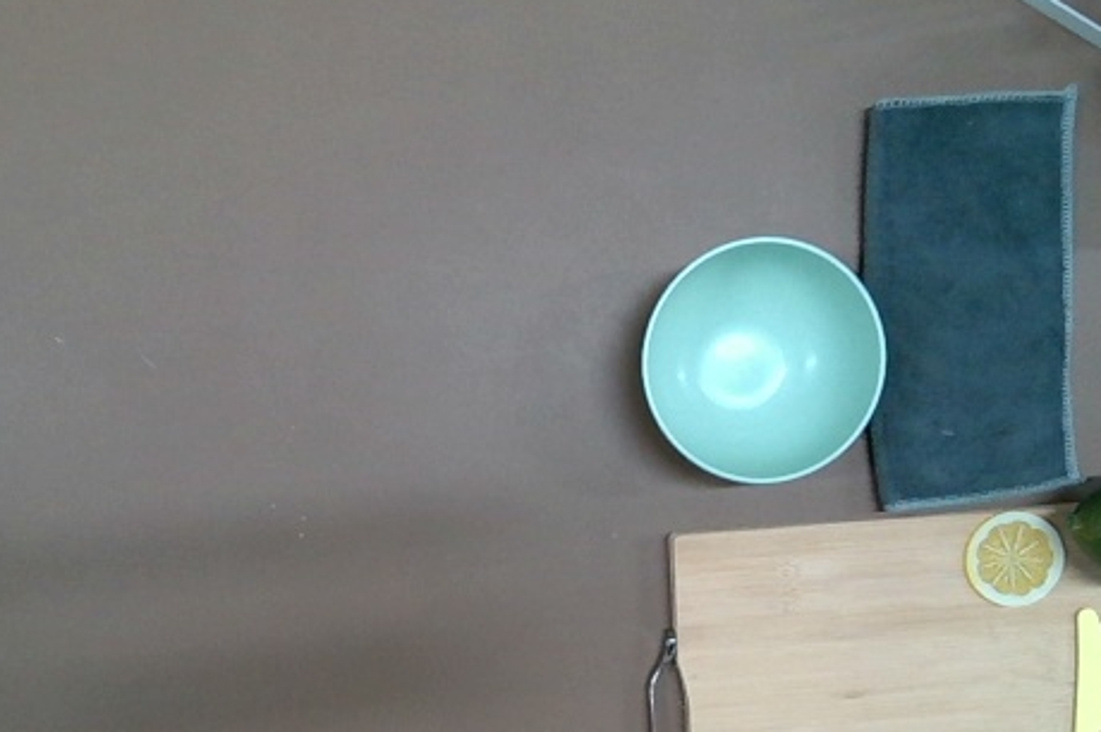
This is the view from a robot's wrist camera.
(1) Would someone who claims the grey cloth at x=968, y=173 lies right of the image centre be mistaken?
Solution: no
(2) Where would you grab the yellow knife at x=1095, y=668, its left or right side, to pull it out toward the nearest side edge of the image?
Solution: right
